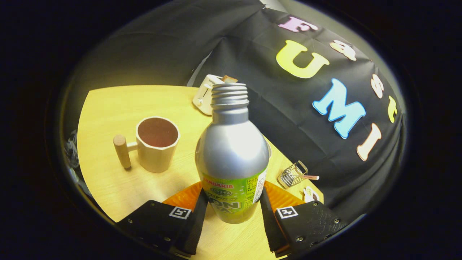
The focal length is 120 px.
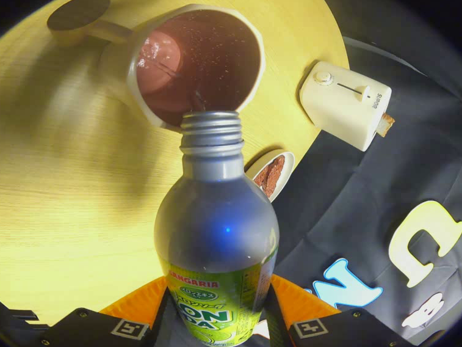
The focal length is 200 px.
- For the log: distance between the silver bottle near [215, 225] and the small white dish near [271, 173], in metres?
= 0.404
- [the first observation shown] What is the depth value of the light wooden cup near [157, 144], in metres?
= 0.244
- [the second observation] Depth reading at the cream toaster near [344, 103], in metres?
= 0.303
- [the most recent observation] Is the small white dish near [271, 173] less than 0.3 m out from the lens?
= Nope.
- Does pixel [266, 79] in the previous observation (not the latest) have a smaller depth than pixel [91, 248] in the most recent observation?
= Nope.
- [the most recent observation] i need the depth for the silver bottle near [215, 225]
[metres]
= 0.076
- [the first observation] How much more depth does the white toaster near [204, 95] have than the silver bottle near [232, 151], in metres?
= 0.369
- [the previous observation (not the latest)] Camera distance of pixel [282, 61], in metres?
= 0.582
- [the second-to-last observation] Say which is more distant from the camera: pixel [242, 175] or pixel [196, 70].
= pixel [196, 70]
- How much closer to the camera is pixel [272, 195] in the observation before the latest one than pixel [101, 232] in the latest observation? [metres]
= 0.157
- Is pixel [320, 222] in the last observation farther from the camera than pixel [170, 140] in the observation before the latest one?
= Yep.
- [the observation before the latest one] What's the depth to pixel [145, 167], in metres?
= 0.196
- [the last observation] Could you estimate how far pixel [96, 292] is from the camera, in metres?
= 0.321
